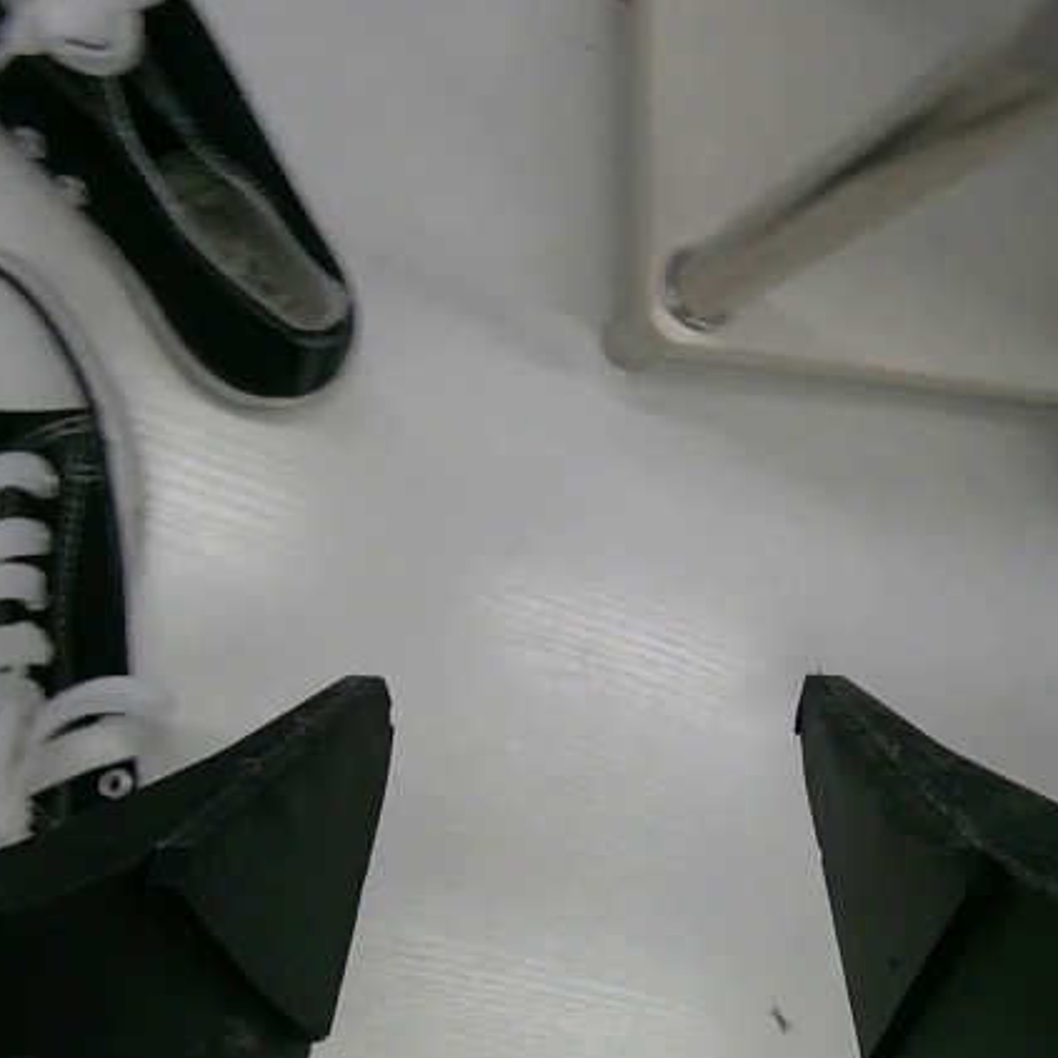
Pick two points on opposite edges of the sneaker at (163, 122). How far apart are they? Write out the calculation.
Physical size ~ 6.4 cm
Edge pixels: (70, 202), (229, 68)
Apparent size = sqrt((229 - 70)**2 + (202 - 68)**2) = 208 px
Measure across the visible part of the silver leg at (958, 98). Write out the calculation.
Physical size ~ 2.3 cm
Edge pixels: (940, 68), (991, 154)
Apparent size = sqrt((991 - 940)**2 + (154 - 68)**2) = 100 px
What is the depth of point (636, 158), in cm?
34.6
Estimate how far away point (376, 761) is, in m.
0.141
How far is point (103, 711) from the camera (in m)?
0.233
